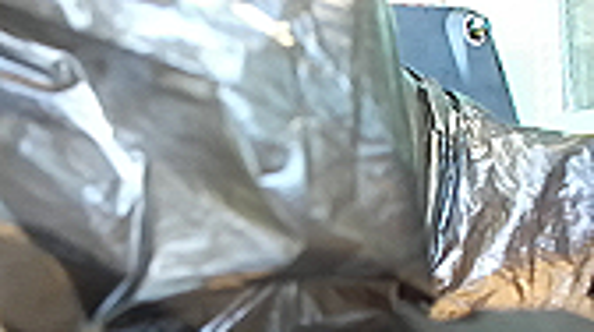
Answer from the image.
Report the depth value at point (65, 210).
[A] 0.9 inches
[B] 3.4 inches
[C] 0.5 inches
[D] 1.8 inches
B
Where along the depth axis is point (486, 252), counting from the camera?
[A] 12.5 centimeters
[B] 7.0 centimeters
A
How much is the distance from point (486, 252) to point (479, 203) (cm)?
1.9 centimeters
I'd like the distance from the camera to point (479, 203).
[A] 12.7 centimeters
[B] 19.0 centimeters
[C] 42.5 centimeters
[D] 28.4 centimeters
A
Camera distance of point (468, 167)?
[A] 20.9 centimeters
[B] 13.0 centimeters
B
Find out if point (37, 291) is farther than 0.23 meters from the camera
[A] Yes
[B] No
B
